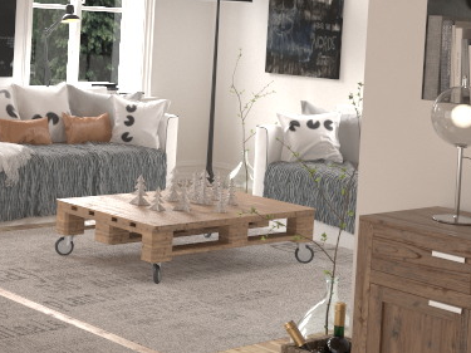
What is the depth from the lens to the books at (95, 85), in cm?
833.8
